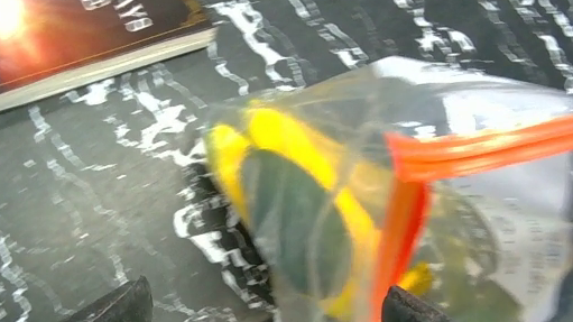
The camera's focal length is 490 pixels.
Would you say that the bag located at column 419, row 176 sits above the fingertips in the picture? Yes.
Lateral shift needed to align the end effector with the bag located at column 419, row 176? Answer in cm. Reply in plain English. About 3.7 centimeters to the right.
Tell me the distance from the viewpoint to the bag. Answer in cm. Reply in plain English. Around 11.3 centimeters.
